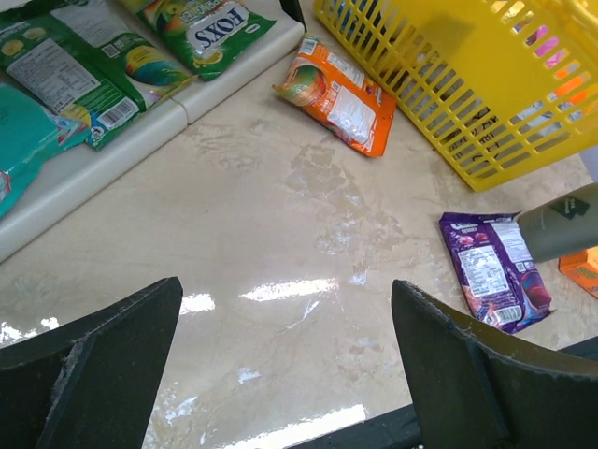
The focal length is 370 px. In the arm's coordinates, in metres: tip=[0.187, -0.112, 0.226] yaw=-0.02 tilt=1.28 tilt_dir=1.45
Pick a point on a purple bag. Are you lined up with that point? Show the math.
Purple bag: pixel (507, 296)
Spot straight below the gripper: (215, 345)
Offset right in the picture ≈ 0.348 m
Offset up in the picture ≈ 0.067 m
Picture right, in the arm's axes = (cos(yaw), sin(yaw)) = (cos(-0.02), sin(-0.02)) = (1.000, -0.020)
Picture up, in the arm's axes = (-sin(yaw), cos(yaw)) = (0.020, 1.000)
Move = offset right * picture right + offset up * picture up = 0.348 * (1.000, -0.020) + 0.067 * (0.020, 1.000) = (0.349, 0.060) m
Goal = tip + move = (0.187, -0.112) + (0.349, 0.060) = (0.536, -0.052) m
Length of the move = sqrt(0.349^2 + 0.060^2) = 0.354 m
Lined up (within 0.02 m)? 0.354 >= 0.02, so no
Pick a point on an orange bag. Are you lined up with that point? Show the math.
Orange bag: pixel (331, 89)
Spot straight below the gripper: (215, 345)
Offset right in the picture ≈ 0.108 m
Offset up in the picture ≈ 0.307 m
Picture right, in the arm's axes = (cos(yaw), sin(yaw)) = (cos(-0.02), sin(-0.02)) = (1.000, -0.020)
Picture up, in the arm's axes = (-sin(yaw), cos(yaw)) = (0.020, 1.000)
Move = offset right * picture right + offset up * picture up = 0.108 * (1.000, -0.020) + 0.307 * (0.020, 1.000) = (0.114, 0.305) m
Goal = tip + move = (0.187, -0.112) + (0.114, 0.305) = (0.301, 0.193) m
Length of the move = sqrt(0.114^2 + 0.305^2) = 0.326 m
Lined up (within 0.02 m)? 0.326 >= 0.02, so no
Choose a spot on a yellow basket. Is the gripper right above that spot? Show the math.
Yellow basket: pixel (491, 77)
Spot straight below the gripper: (215, 345)
Offset right in the picture ≈ 0.266 m
Offset up in the picture ≈ 0.290 m
Picture right, in the arm's axes = (cos(yaw), sin(yaw)) = (cos(-0.02), sin(-0.02)) = (1.000, -0.020)
Picture up, in the arm's axes = (-sin(yaw), cos(yaw)) = (0.020, 1.000)
Move = offset right * picture right + offset up * picture up = 0.266 * (1.000, -0.020) + 0.290 * (0.020, 1.000) = (0.272, 0.285) m
Goal = tip + move = (0.187, -0.112) + (0.272, 0.285) = (0.459, 0.173) m
Length of the move = sqrt(0.272^2 + 0.285^2) = 0.394 m
Lined up (within 0.02 m)? 0.394 >= 0.02, so no
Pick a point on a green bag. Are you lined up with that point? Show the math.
Green bag: pixel (206, 33)
Spot straight below the gripper: (215, 345)
Offset right in the picture ≈ -0.050 m
Offset up in the picture ≈ 0.331 m
Picture right, in the arm's axes = (cos(yaw), sin(yaw)) = (cos(-0.02), sin(-0.02)) = (1.000, -0.020)
Picture up, in the arm's axes = (-sin(yaw), cos(yaw)) = (0.020, 1.000)
Move = offset right * picture right + offset up * picture up = -0.050 * (1.000, -0.020) + 0.331 * (0.020, 1.000) = (-0.043, 0.332) m
Goal = tip + move = (0.187, -0.112) + (-0.043, 0.332) = (0.144, 0.220) m
Length of the move = sqrt((-0.043)^2 + 0.332^2) = 0.335 m
Lined up (within 0.02 m)? 0.335 >= 0.02, so no
